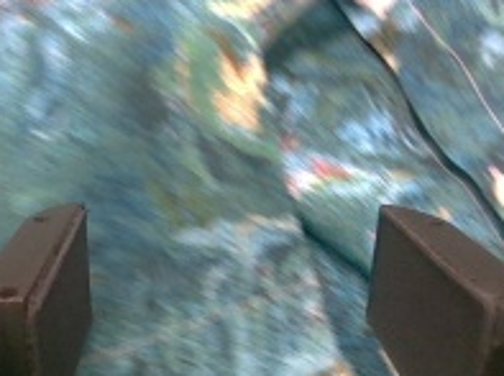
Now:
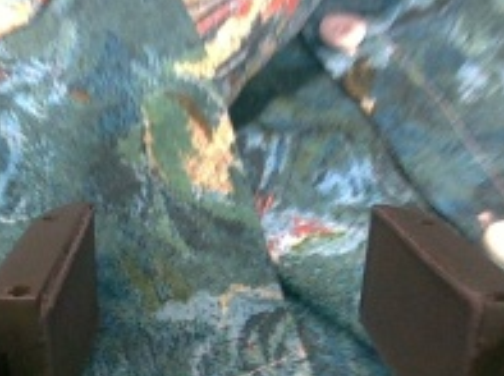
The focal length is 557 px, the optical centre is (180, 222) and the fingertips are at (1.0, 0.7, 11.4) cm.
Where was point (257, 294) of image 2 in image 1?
[275, 225]
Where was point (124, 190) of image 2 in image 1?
[156, 117]
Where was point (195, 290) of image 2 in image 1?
[216, 217]
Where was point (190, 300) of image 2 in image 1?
[210, 227]
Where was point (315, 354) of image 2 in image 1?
[327, 286]
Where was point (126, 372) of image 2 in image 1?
[143, 287]
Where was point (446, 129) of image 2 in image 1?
[467, 91]
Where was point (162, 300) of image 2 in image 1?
[183, 225]
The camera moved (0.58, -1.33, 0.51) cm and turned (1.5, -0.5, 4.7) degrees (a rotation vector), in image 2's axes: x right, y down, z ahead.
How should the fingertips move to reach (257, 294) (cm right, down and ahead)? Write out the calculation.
Same point in image 1: (275, 225)
Lens distortion: small
Corrected for the turn = (275, 225) rotated by (-1.5, 0.5, -4.7) degrees = (281, 232)
Shift in y = 232 - 294 = -62 px
Pixels from centre = 232 - 222 = 10 px
Depth = (focal length · move down - pixels from centre · move ahead) / shift = (557 · (-1.33) - 10 · 0.51) / (-62) = (-740.81 - 5.1) / (-62) = -745.91 / (-62) = 12.0 cm
Right of the camera = (x - centre x) · depth / focal length = (257 - 180) · 12.0 / 557 = 1.7 cm
Down from the camera = (y - centre y) · depth / focal length = (294 - 222) · 12.0 / 557 = 1.6 cm
Offset = (right, down, depth) - fingertips = (1.7, 1.6, 12.0) - (1.0, 0.7, 11.4) = (0.7, 0.9, 0.6) cm
If I closed now, would that point be between the fingertips? yes
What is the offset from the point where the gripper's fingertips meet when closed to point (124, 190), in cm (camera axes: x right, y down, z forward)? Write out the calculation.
Same point in image 1: (156, 117)
Lens distortion: small
Corrected for the turn = (156, 117) rotated by (-1.5, 0.5, -4.7) degrees = (153, 134)
Shift in y = 134 - 190 = -56 px
Pixels from centre = 134 - 222 = -88 px
Depth = (focal length · move down - pixels from centre · move ahead) / shift = (557 · (-1.33) - (-88) · 0.51) / (-56) = (-740.81 - (-44.88)) / (-56) = -695.93 / (-56) = 12.4 cm
Right of the camera = (x - centre x) · depth / focal length = (124 - 180) · 12.4 / 557 = -1.2 cm
Down from the camera = (y - centre y) · depth / focal length = (190 - 222) · 12.4 / 557 = -0.7 cm
Offset = (right, down, depth) - fingertips = (-1.2, -0.7, 12.4) - (1.0, 0.7, 11.4) = (-2.2, -1.4, 1.0) cm
If I closed now, would that point be between the fingertips? maybe
